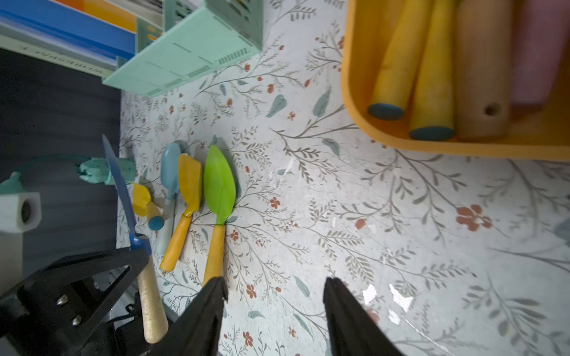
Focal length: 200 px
The yellow square-bladed shovel at x=189, y=182 is at a depth of 32.2cm.
The Euclidean distance from the gripper fingertips to the light blue rounded shovel at x=170, y=168 is 35.7cm.
In this image, the yellow square-bladed shovel at x=189, y=182 sits on the gripper's left.
